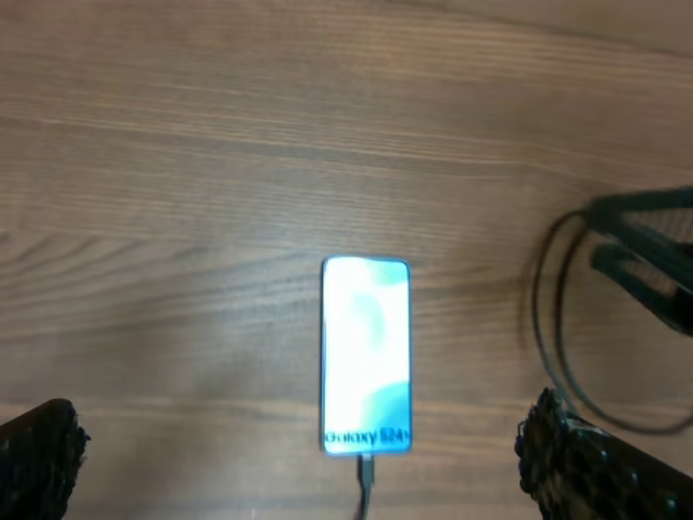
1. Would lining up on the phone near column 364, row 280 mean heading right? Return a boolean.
true
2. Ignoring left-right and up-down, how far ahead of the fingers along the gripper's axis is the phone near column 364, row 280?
Roughly 274 millimetres.
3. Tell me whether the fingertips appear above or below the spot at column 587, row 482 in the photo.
Above.
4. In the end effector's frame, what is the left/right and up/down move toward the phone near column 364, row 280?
Right: 45 millimetres / down: 116 millimetres.
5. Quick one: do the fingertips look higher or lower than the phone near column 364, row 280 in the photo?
Lower.
